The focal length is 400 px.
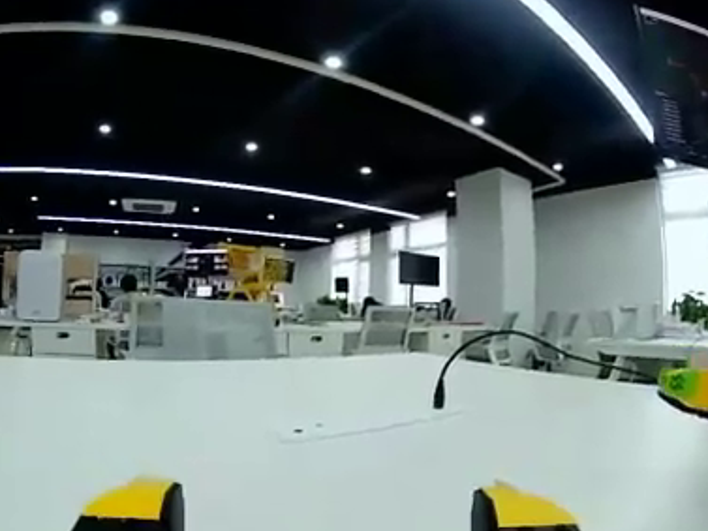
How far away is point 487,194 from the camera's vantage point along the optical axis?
4.55 m

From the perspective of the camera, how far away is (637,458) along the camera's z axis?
31.3cm

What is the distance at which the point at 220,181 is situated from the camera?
16.984ft

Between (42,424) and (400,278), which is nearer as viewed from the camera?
(42,424)

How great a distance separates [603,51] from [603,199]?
9.130 ft

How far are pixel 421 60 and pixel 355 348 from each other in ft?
7.70

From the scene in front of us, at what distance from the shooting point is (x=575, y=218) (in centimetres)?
494.4

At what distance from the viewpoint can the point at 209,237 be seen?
19.012 ft

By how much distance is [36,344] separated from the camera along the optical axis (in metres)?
1.62

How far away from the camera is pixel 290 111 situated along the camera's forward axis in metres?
3.73

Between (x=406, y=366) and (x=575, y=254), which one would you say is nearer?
(x=406, y=366)

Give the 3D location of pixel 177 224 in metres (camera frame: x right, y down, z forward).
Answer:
(-2.587, -0.649, 5.437)

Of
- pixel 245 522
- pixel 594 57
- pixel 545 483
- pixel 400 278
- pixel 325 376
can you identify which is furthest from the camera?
pixel 400 278

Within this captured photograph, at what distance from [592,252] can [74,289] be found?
18.818ft

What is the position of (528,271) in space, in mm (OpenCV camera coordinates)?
(2113, 35, 4473)

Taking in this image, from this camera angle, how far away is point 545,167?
441.8 cm

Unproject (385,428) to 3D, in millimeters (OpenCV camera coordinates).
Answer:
(44, 208, 479)

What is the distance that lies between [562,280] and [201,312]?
503.1 centimetres

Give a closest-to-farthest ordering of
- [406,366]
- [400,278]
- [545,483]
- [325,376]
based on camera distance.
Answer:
1. [545,483]
2. [325,376]
3. [406,366]
4. [400,278]

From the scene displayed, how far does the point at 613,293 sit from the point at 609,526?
5.19m

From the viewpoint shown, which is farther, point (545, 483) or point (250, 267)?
point (250, 267)

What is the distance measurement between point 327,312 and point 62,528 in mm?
5384

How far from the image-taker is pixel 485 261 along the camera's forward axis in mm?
4508
